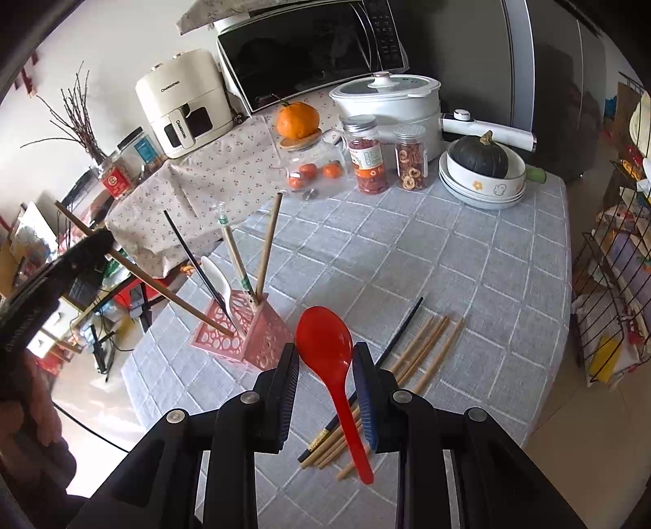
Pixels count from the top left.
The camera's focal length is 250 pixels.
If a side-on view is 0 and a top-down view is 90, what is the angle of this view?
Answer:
49°
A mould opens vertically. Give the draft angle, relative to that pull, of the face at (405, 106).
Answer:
1°
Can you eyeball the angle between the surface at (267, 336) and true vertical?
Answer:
3°
